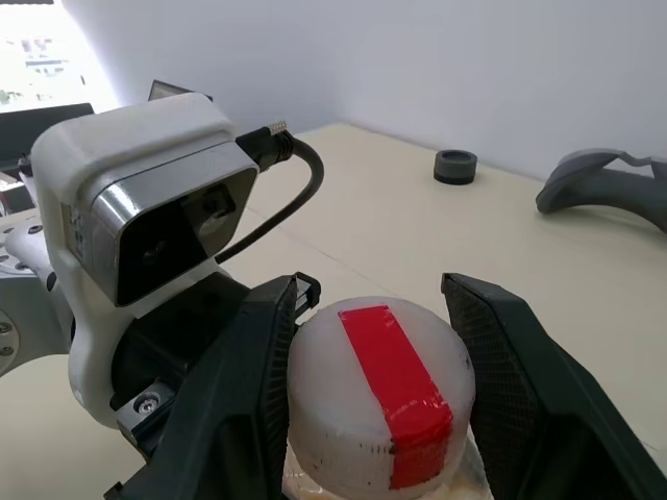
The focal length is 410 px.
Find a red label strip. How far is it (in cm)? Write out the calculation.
Position in the image: (418, 416)
Edge pixels: (378, 307), (429, 478)
Size in pixels = sqrt((429 - 378)^2 + (478 - 307)^2) = 178 px
Real size ≈ 3.3 cm
Distance = focal length * real size / size in pixels = 410 * 3.3 / 178 = 7.6 cm
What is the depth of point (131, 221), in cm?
8.9
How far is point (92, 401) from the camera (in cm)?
14.0
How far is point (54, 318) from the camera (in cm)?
18.6
